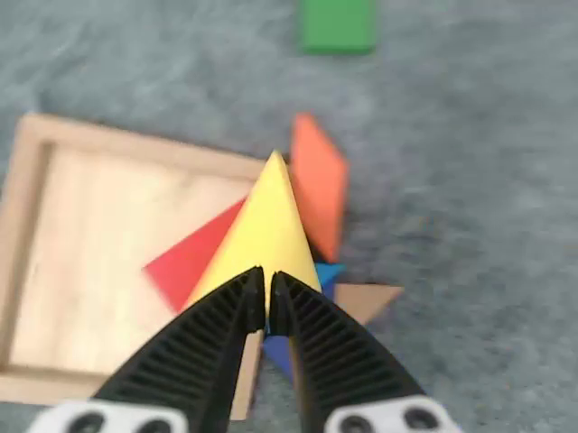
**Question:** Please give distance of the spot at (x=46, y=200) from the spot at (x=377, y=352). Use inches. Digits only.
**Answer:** 7

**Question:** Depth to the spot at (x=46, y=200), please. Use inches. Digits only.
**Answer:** 7

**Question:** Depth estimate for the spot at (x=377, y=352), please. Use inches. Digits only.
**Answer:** 4

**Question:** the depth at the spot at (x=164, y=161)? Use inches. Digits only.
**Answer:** 7

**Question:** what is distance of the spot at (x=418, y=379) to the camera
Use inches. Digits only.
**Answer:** 9

